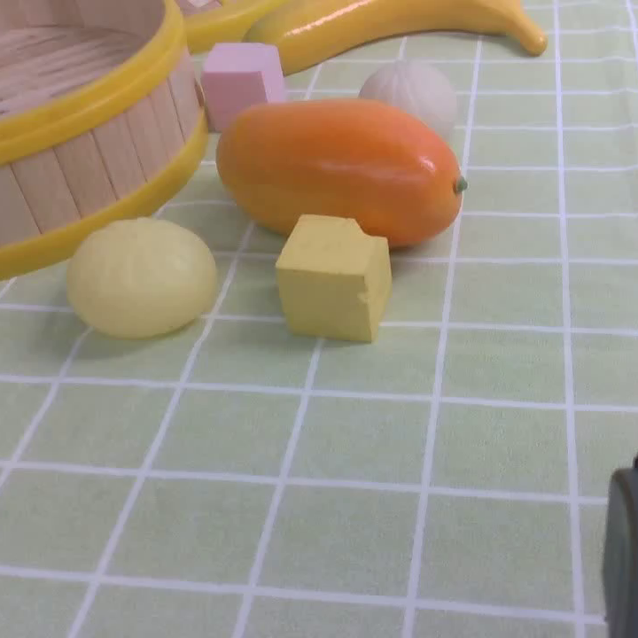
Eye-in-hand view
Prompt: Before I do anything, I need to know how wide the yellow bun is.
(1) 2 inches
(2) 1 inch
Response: 1

